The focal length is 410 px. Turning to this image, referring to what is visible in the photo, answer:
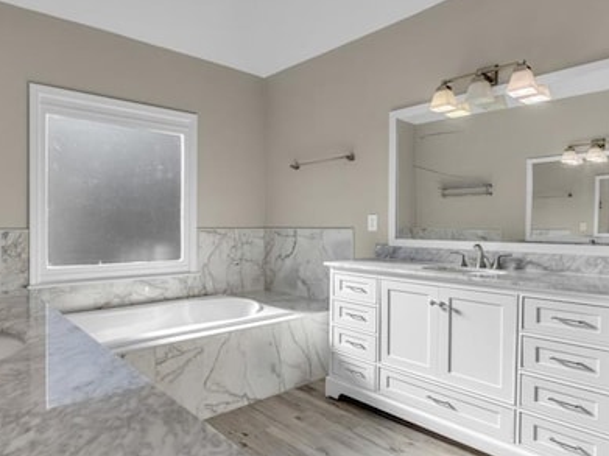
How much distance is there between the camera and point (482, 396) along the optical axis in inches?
84.3

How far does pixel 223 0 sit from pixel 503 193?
2.35 meters

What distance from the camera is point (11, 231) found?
93.3 inches

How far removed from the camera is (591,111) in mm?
2342

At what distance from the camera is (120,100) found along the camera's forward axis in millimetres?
2851

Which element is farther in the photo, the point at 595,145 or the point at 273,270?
the point at 273,270

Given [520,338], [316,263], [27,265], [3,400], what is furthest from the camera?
[316,263]

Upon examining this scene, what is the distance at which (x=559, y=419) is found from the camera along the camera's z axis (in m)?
1.94

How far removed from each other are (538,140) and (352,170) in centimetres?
119

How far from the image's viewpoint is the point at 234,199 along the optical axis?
3649 millimetres

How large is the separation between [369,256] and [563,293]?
54.4 inches

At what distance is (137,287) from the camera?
2971 millimetres

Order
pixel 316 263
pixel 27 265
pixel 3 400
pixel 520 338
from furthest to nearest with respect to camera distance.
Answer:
pixel 316 263 > pixel 27 265 > pixel 520 338 > pixel 3 400

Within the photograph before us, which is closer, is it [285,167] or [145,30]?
[145,30]

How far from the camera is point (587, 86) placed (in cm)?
233

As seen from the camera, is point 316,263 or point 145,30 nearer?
point 145,30

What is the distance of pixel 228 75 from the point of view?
357 centimetres

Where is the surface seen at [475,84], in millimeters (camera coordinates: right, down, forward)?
(947, -823, 2524)

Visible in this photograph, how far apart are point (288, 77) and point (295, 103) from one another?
26cm

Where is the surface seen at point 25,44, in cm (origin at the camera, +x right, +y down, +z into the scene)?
(-181, -120, 239)

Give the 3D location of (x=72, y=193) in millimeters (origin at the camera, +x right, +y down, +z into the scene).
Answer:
(-1660, -245, 2702)

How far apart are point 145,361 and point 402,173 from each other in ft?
6.80

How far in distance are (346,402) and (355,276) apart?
0.80 metres
